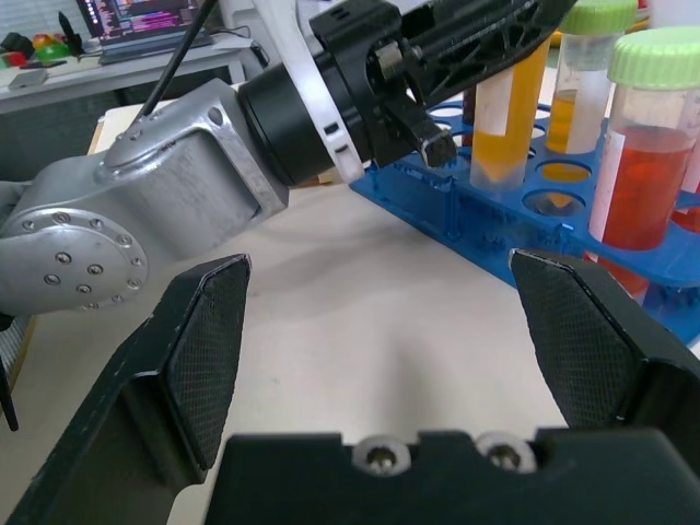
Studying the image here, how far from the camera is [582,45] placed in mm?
210

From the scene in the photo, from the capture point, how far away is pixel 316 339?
0.20 metres

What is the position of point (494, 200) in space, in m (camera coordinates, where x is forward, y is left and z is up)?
(0.209, -0.073, 0.030)

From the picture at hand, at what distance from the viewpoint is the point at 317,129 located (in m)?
0.15

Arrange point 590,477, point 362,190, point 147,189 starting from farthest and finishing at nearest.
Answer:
point 362,190, point 147,189, point 590,477

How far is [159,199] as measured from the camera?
0.492 ft

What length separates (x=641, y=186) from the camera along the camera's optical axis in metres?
0.15

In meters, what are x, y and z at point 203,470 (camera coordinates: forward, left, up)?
(0.072, 0.024, -0.035)

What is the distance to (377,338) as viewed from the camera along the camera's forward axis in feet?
0.64

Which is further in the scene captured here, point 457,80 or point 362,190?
point 362,190

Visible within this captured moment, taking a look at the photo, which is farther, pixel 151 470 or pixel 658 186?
pixel 658 186

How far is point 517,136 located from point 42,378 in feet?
0.83

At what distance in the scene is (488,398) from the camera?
0.16 metres

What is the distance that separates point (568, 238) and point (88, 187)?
189 millimetres

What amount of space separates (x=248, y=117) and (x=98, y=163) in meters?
0.06

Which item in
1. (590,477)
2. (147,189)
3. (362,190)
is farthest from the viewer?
(362,190)

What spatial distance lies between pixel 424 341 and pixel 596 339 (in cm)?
12.3

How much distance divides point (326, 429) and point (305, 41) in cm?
14.4

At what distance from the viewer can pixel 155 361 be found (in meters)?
0.06

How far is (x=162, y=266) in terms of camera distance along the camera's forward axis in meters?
0.17

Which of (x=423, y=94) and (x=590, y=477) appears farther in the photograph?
(x=423, y=94)

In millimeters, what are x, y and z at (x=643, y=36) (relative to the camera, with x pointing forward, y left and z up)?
(140, -98, 75)
